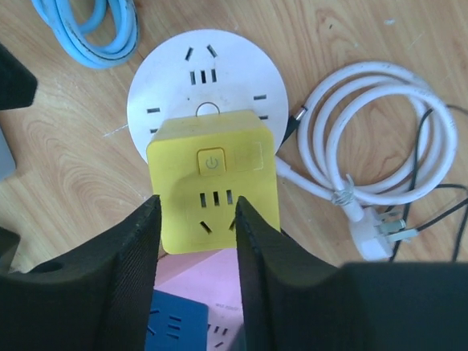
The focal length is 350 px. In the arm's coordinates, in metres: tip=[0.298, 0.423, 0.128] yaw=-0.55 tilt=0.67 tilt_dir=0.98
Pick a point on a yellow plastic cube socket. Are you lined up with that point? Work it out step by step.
Yellow plastic cube socket: pixel (209, 150)
Where the gripper would land if lowered vertically: (198, 191)
Gap right in the image ≈ 0.005 m
Gap up in the image ≈ 0.019 m
Image right, in the arm's axes = (cos(yaw), sin(yaw)) = (cos(-0.55), sin(-0.55)) = (0.853, -0.523)
Image up, in the arm's axes = (-sin(yaw), cos(yaw)) = (0.523, 0.853)
Move = gap right × image right + gap up × image up = 0.005 × (0.853, -0.523) + 0.019 × (0.523, 0.853) = (0.014, 0.014) m
Target = tip + move = (0.298, 0.423) + (0.014, 0.014) = (0.312, 0.437) m
Length of the move = √(0.014² + 0.014²) = 0.01980 m
Lined up (within 0.02 m)? 0.01980 < 0.02, so yes
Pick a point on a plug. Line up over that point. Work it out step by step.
Plug: pixel (376, 230)
Where the gripper would land if lowered vertically: (198, 191)
Gap right in the image ≈ 0.121 m
Gap up in the image ≈ -0.049 m
Image right, in the arm's axes = (cos(yaw), sin(yaw)) = (cos(-0.55), sin(-0.55)) = (0.853, -0.523)
Image up, in the arm's axes = (-sin(yaw), cos(yaw)) = (0.523, 0.853)
Move = gap right × image right + gap up × image up = 0.121 × (0.853, -0.523) + (-0.049) × (0.523, 0.853) = (0.078, -0.105) m
Target = tip + move = (0.298, 0.423) + (0.078, -0.105) = (0.376, 0.318) m
Length of the move = √(0.078² + (-0.105)²) = 0.131 m
Lined up to begin with (within 0.02 m)? 0.131 ≥ 0.02, so no
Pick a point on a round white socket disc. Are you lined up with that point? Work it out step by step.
Round white socket disc: pixel (206, 74)
Where the gripper would land if lowered vertically: (198, 191)
Gap right in the image ≈ 0.005 m
Gap up in the image ≈ 0.056 m
Image right, in the arm's axes = (cos(yaw), sin(yaw)) = (cos(-0.55), sin(-0.55)) = (0.853, -0.523)
Image up, in the arm's axes = (-sin(yaw), cos(yaw)) = (0.523, 0.853)
Move = gap right × image right + gap up × image up = 0.005 × (0.853, -0.523) + 0.056 × (0.523, 0.853) = (0.034, 0.045) m
Target = tip + move = (0.298, 0.423) + (0.034, 0.045) = (0.332, 0.468) m
Length of the move = √(0.034² + 0.045²) = 0.056 m
Lined up (within 0.02 m)? 0.056 ≥ 0.02, so no
